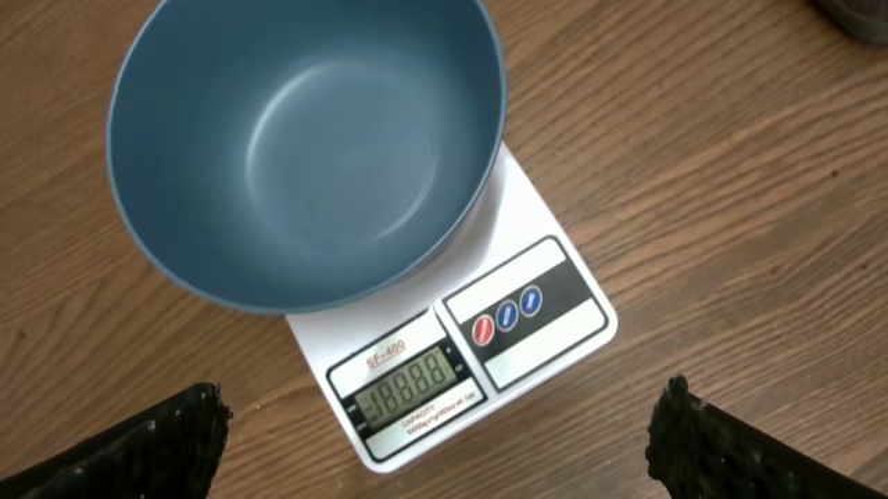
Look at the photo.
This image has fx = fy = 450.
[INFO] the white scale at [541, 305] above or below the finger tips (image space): above
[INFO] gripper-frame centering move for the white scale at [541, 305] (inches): right by 2.0; down by 2.2
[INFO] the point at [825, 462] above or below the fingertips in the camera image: below
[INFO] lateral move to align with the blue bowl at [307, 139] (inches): left by 2.9
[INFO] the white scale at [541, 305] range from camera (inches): 9.1
